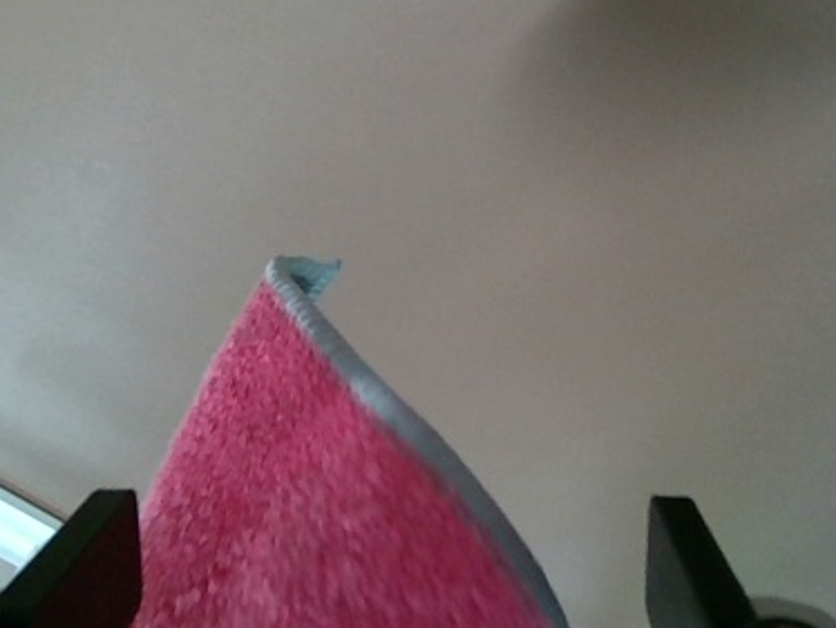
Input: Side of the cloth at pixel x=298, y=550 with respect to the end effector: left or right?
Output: left
